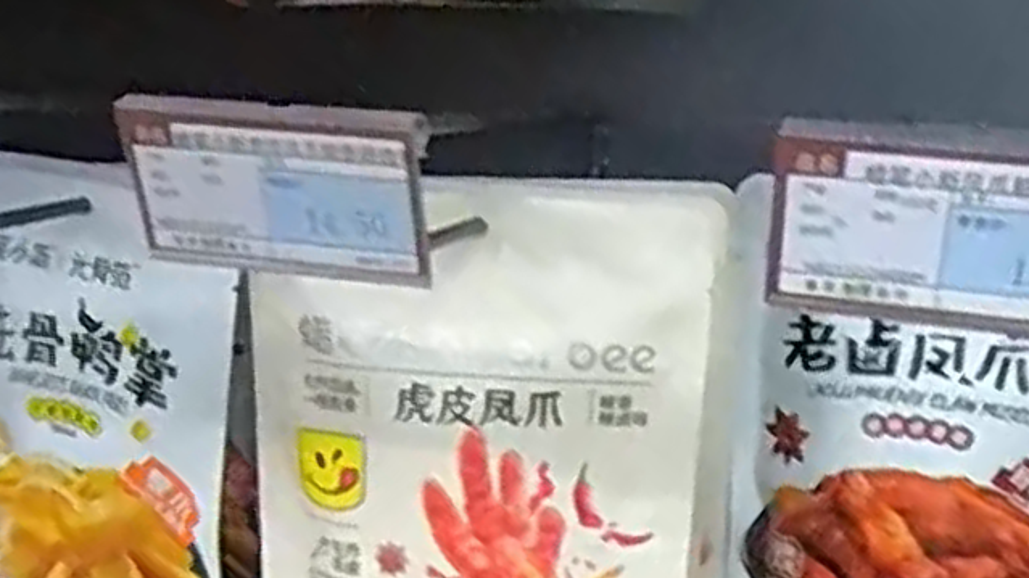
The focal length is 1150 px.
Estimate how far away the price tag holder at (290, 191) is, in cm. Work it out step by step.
Edges: (133, 180), (420, 199)
True size ≈ 7.1 cm
Apparent size = √((420 - 133)² + (199 - 180)²) = 288 px
Depth = focal length · true size / apparent size = 1150 · 7.1 / 288 = 28.4 cm
